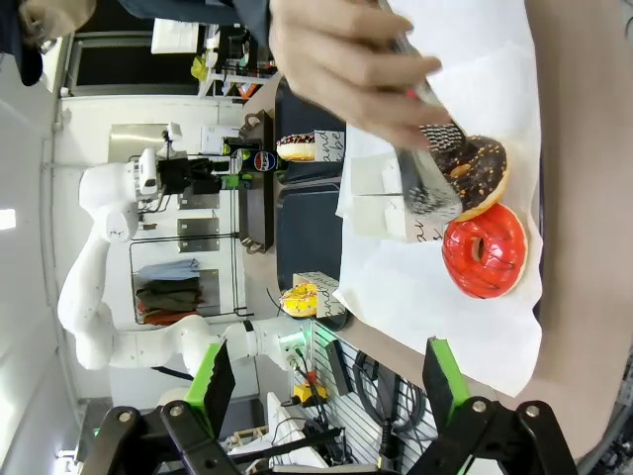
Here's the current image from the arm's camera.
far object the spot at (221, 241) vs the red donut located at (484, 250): the spot at (221, 241)
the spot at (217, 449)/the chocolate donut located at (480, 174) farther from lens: the chocolate donut located at (480, 174)
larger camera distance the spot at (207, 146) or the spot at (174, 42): the spot at (207, 146)
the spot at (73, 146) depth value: 3.09 m
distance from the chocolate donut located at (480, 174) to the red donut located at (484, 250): 0.07 m
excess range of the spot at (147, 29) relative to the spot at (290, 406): 2.14 m
